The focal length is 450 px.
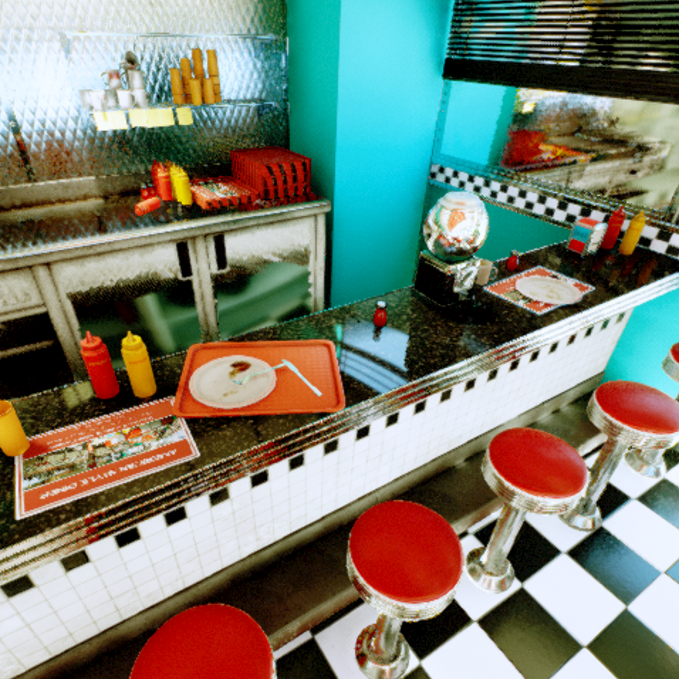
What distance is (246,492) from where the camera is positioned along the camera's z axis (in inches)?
67.5

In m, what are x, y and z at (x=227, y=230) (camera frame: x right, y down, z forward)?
(-0.78, -0.74, 3.19)

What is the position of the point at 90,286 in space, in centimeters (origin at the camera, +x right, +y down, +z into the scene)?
(-157, -32, 282)

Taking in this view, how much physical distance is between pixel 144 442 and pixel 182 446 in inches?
4.7

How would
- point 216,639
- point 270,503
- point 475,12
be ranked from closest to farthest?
point 216,639
point 270,503
point 475,12

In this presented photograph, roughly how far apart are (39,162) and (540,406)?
3691mm

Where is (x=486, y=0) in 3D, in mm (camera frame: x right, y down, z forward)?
(1009, -2328, 3442)

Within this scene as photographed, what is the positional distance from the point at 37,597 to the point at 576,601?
2284 millimetres

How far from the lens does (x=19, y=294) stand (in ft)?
8.57

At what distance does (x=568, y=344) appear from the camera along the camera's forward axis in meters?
2.72

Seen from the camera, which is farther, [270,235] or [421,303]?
[270,235]

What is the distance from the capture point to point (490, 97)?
359cm

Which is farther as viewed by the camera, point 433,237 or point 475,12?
point 475,12

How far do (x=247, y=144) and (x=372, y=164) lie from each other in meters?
1.05

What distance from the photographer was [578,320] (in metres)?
2.16

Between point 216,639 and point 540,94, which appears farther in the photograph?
point 540,94

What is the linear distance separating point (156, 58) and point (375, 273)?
7.70 ft

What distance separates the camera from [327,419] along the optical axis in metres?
1.46

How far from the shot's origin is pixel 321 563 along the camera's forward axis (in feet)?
6.76

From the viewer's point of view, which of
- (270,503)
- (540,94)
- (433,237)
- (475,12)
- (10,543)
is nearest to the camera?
(10,543)

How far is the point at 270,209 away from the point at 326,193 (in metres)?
0.69

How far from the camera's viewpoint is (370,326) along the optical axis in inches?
77.5

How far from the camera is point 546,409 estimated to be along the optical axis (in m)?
2.99
